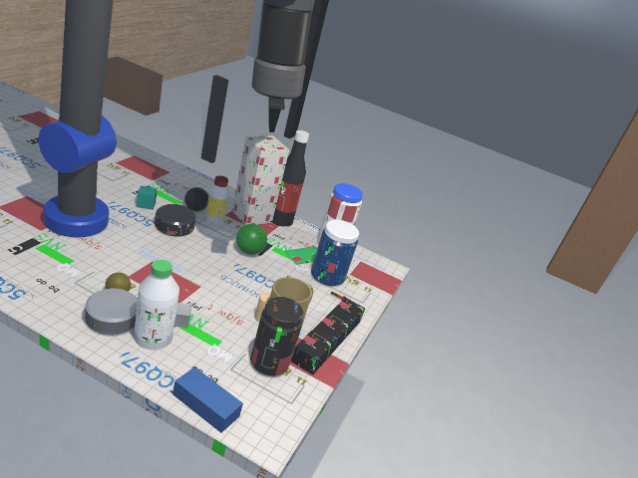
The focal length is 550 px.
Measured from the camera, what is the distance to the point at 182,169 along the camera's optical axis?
4.702 feet

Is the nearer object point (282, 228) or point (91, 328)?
point (91, 328)

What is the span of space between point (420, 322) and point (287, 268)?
1.61 metres

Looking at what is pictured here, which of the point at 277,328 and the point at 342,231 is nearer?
the point at 277,328

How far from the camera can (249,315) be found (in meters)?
1.02

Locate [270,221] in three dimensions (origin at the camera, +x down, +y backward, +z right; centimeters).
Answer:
(-4.2, -131.2, -11.6)

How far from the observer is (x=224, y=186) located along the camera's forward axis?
1219 millimetres

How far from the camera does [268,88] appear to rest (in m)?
0.80

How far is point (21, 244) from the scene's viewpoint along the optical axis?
102.4cm

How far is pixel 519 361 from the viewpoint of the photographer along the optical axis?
8.460 ft

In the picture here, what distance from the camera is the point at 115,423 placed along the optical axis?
177.2 cm

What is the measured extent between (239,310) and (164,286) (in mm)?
213

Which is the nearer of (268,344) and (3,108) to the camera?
(268,344)

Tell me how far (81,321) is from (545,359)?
2336mm

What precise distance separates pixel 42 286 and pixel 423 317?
6.653ft

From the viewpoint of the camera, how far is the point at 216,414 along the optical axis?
2.549 ft

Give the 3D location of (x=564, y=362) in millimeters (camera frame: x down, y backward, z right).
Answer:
(605, -2661, 1197)
